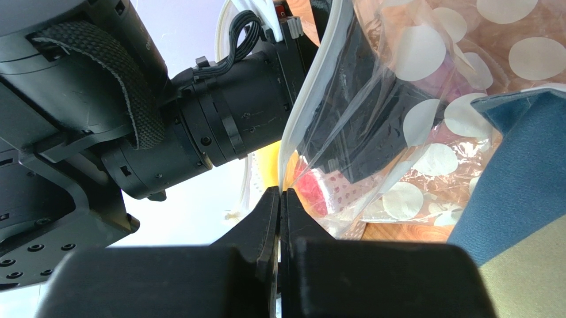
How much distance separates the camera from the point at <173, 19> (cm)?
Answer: Around 51 centimetres.
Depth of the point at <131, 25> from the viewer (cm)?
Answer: Around 11 centimetres.
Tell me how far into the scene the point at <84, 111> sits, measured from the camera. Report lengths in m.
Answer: The point at <84, 111> sits about 0.12 metres away.
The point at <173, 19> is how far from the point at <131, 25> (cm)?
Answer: Best guess: 47 centimetres.
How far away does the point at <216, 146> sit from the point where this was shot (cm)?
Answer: I'd estimate 16 centimetres.
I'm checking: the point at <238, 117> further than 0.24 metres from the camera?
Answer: No
